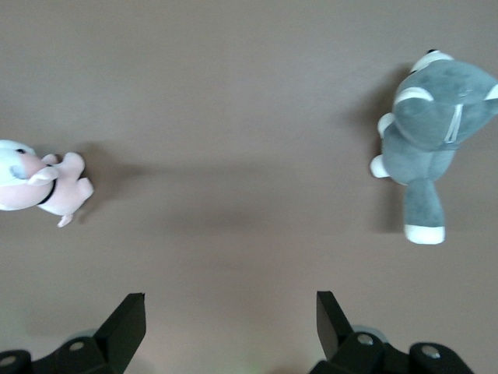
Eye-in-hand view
Q: how far are the fingertips from the plush located at <447, 99>? Reply in plain English. -> Straight-line range from the fingertips to the plush located at <447, 99>: 355mm.
